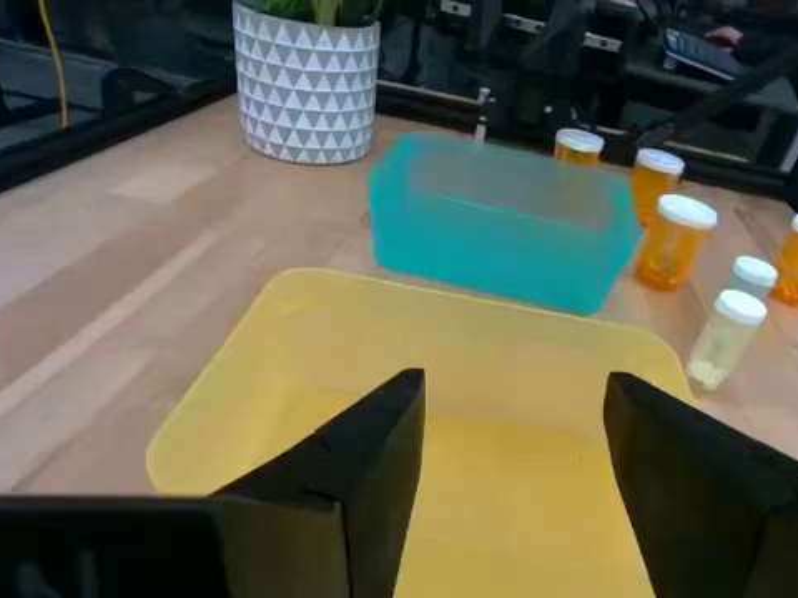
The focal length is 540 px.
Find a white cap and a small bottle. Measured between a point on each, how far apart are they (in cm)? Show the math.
White cap: pixel (684, 210), depth ≈ 41.1 cm
Small bottle: pixel (738, 314), depth ≈ 31.2 cm
Offset in the image plane ≈ 7.9 cm
Depth offset = 41.1 − 31.2 = 9.9 cm
Straight-line distance = √(offset in the image plane² + depth offset²) = √(7.9² + 9.9²) = 12.7 cm
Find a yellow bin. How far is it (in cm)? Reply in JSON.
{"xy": [521, 532], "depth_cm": 23.5}
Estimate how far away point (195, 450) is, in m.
0.182
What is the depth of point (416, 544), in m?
0.223
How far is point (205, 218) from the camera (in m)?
0.410
